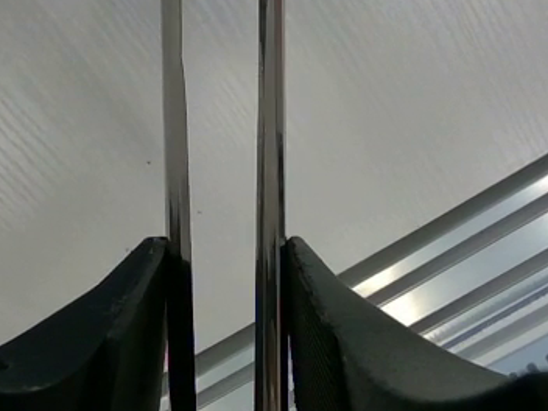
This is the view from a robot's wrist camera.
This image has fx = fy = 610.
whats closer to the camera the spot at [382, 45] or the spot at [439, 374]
the spot at [439, 374]
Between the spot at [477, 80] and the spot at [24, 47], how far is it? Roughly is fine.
186 millimetres
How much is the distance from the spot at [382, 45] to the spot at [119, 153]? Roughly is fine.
117 millimetres
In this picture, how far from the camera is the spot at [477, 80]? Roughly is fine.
261 millimetres
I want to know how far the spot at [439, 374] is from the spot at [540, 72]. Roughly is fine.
227 millimetres
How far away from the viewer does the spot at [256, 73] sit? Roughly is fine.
245 millimetres
